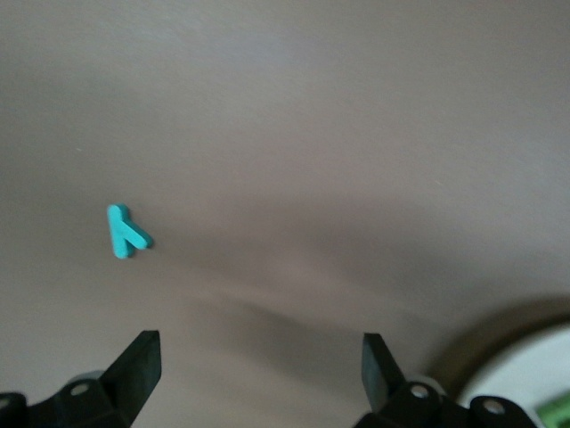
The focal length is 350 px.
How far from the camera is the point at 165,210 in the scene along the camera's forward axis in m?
0.221

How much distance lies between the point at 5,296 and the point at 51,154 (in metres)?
0.110

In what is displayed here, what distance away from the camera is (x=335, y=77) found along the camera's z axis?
0.649 ft

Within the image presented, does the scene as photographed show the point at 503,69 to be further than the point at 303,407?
No

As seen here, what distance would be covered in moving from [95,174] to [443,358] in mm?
259

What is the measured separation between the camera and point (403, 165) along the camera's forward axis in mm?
206

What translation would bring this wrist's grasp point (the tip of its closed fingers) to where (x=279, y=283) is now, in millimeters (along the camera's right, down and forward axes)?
(6, -15, 63)

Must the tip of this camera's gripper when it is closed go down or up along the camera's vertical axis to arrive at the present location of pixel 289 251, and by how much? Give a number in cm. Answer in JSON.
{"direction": "up", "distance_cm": 3.6}

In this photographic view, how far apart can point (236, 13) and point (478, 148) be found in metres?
0.160

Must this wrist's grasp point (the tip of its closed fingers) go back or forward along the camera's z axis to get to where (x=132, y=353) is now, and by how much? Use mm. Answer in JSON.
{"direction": "back", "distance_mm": 36}

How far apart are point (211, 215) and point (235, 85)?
0.080 metres

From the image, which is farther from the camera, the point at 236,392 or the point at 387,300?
the point at 236,392

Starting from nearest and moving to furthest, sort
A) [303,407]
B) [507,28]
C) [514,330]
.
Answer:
[507,28] → [514,330] → [303,407]

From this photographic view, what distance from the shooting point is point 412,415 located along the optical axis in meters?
0.095

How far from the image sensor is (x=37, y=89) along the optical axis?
0.209 metres

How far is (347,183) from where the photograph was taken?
21.0 cm

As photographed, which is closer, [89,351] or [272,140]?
[272,140]

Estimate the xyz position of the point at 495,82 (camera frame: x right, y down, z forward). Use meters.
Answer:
(0.118, -0.075, 0.194)

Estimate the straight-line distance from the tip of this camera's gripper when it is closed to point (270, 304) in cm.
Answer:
6.7

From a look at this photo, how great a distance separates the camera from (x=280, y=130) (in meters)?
0.206

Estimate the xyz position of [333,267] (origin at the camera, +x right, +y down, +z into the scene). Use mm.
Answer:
(30, 34, 223)

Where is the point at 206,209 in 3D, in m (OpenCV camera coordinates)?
(-0.052, -0.003, 0.219)

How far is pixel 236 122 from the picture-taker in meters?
0.207

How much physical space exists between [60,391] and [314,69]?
0.614 feet

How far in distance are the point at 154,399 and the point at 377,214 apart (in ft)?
0.689

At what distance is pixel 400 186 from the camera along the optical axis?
209 mm

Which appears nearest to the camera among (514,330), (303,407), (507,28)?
(507,28)
